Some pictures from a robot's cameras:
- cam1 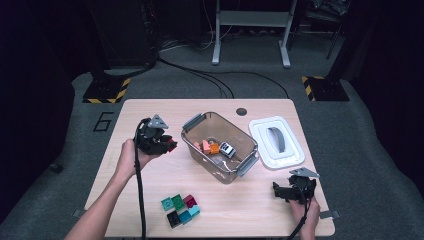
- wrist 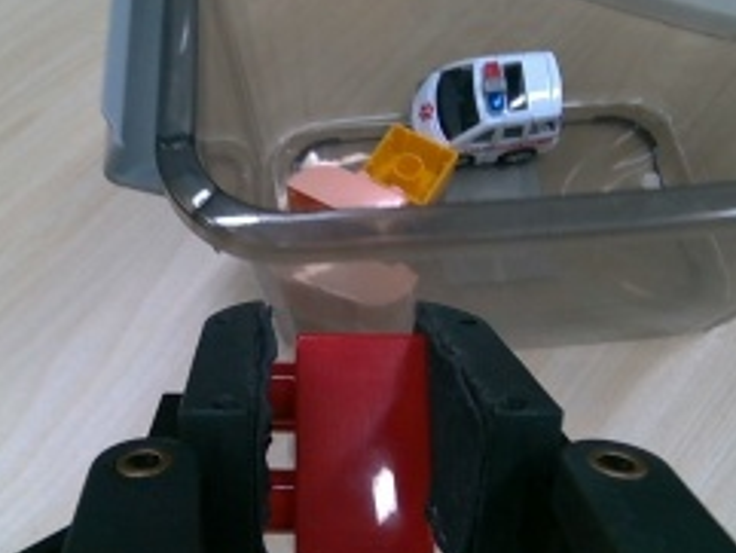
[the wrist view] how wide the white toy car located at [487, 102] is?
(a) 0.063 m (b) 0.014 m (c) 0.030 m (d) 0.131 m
a
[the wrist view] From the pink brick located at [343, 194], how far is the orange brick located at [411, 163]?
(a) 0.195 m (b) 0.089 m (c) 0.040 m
c
